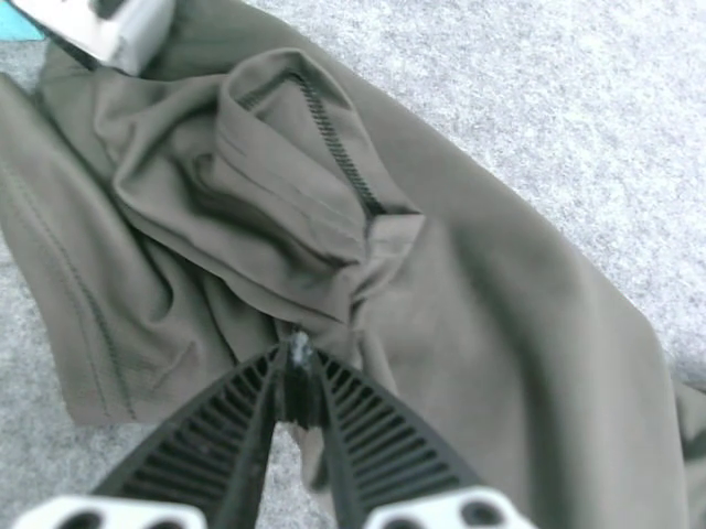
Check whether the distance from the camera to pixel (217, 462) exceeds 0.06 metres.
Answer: Yes.
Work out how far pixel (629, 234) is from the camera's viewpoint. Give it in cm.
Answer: 22.9 centimetres.
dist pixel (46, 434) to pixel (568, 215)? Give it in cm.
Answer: 22.0 centimetres.
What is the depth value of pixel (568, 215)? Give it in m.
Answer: 0.226 metres.
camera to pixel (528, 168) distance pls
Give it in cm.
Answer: 23.1 centimetres.
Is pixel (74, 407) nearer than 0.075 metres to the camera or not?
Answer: No.
